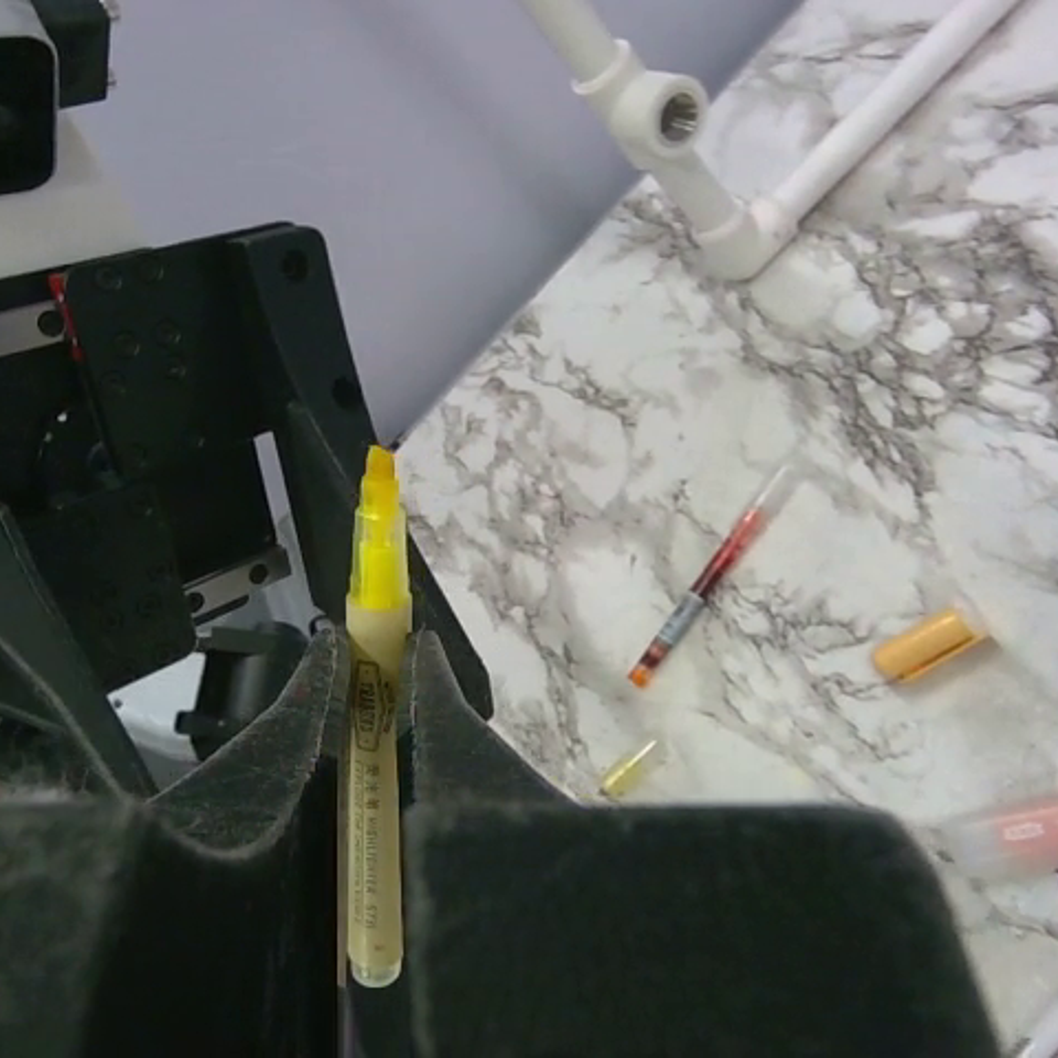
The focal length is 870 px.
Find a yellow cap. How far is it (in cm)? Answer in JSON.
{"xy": [942, 638], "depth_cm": 36.0}
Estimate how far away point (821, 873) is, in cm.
3.2
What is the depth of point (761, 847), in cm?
3.3
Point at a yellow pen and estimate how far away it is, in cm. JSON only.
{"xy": [380, 594], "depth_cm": 13.8}
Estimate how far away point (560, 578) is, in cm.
54.5
